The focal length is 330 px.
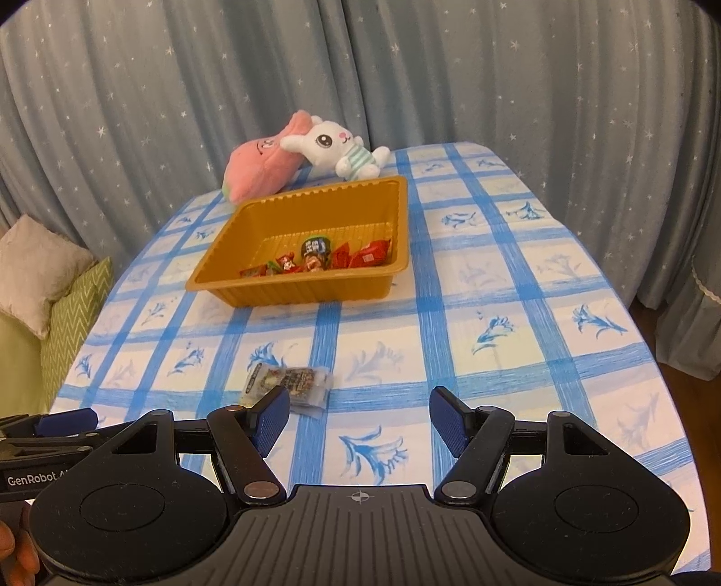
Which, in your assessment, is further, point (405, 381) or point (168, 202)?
point (168, 202)

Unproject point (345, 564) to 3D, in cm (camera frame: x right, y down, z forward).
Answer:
(-0.2, 3.8, 4.0)

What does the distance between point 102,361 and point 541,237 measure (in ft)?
2.186

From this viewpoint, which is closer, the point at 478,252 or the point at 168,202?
the point at 478,252

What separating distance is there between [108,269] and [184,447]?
1144mm

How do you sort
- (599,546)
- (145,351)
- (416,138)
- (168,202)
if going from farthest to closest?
(168,202)
(416,138)
(145,351)
(599,546)

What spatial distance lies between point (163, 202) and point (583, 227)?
55.35 inches

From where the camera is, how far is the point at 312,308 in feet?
1.300

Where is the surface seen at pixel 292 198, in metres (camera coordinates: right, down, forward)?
(-0.102, -0.173, 0.487)

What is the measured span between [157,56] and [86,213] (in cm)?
64.5

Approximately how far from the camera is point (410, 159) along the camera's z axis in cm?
68.3

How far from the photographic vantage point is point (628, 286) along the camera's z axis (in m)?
0.959

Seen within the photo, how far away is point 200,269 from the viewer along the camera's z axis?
39.7 cm

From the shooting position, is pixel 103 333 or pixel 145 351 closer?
pixel 145 351

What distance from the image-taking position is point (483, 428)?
3.16 inches

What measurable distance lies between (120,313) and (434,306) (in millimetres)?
519

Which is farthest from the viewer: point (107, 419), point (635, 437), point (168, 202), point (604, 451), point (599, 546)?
point (168, 202)

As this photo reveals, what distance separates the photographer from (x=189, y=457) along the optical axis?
0.823ft

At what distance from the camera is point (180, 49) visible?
570 millimetres

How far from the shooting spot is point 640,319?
1.066 meters

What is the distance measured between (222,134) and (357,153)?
1.484ft

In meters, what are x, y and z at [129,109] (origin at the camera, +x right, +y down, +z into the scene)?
(-0.653, -0.572, 0.658)

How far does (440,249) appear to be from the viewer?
1.401 ft
